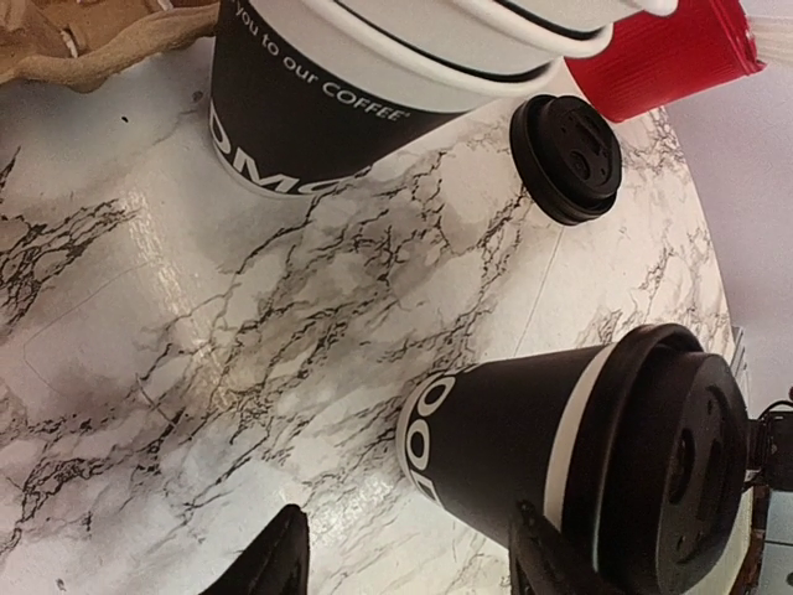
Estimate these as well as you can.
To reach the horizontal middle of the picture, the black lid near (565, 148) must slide left.
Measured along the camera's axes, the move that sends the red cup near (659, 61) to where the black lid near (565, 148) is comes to 3.8 in to the left, 3.6 in down and 0.6 in back.
